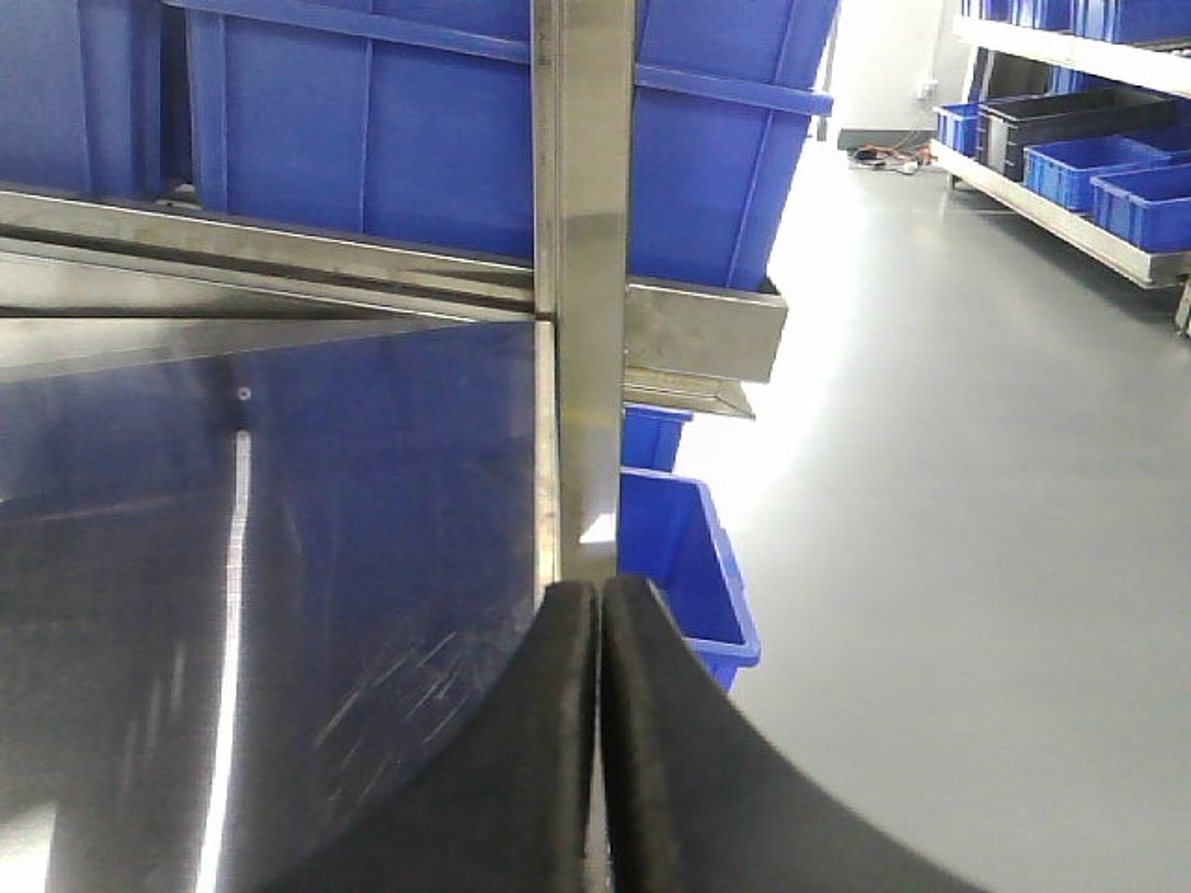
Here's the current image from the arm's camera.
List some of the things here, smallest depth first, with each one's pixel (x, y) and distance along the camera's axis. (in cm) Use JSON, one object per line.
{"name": "blue plastic bin", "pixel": [80, 79], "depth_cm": 66.2}
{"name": "metal shelving rack", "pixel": [607, 339], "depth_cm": 66.4}
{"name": "blue plastic bin", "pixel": [404, 119], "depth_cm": 68.6}
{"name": "blue plastic bin", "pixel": [670, 533], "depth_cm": 125.7}
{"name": "blue plastic bin", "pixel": [1150, 211], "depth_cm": 274.3}
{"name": "blue plastic bin", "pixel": [1063, 172], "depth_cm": 317.8}

